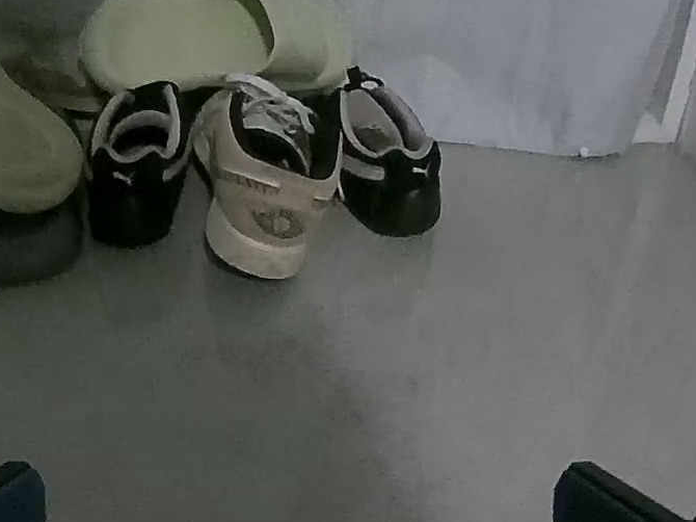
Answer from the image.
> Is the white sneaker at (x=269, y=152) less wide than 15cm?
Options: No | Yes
Yes
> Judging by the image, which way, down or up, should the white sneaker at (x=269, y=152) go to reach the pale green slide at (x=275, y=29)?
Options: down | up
up
